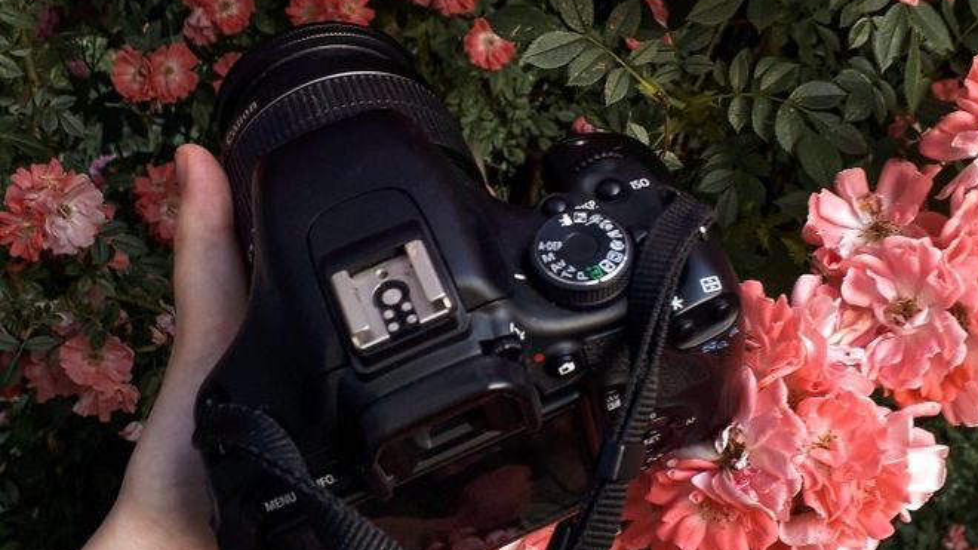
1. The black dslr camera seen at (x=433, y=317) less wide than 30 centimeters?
yes
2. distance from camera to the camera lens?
about 42.4 centimeters
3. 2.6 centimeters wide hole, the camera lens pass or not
no
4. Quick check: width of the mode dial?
about 2.3 centimeters
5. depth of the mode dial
about 38.9 centimeters
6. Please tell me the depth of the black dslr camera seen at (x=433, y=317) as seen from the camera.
about 36.8 centimeters
